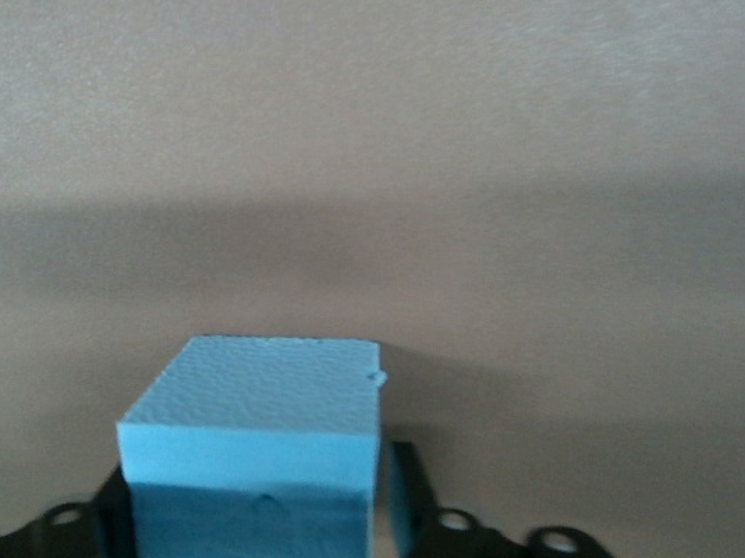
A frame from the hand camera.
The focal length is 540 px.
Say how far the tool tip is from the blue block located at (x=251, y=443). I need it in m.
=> 0.056
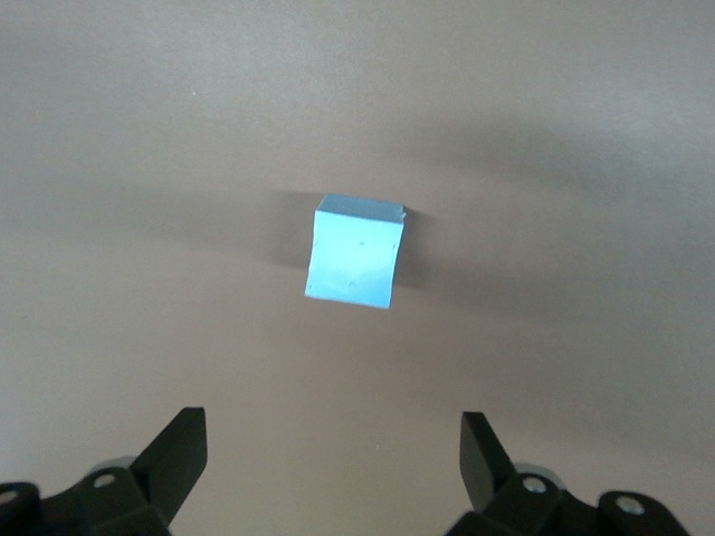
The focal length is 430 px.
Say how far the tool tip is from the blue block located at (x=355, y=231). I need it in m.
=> 0.147
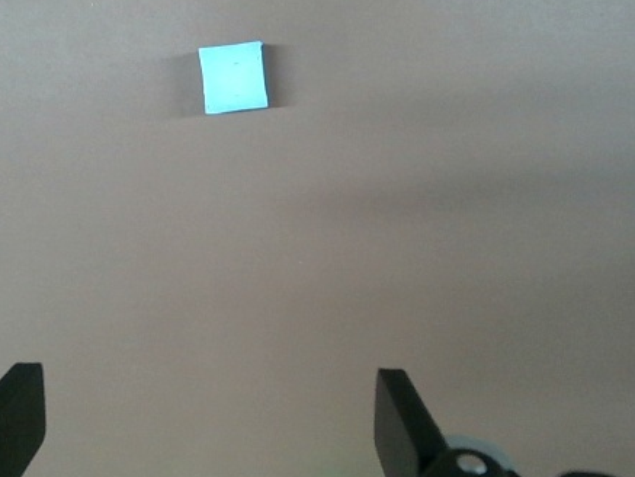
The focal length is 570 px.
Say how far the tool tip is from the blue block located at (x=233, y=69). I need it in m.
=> 0.403
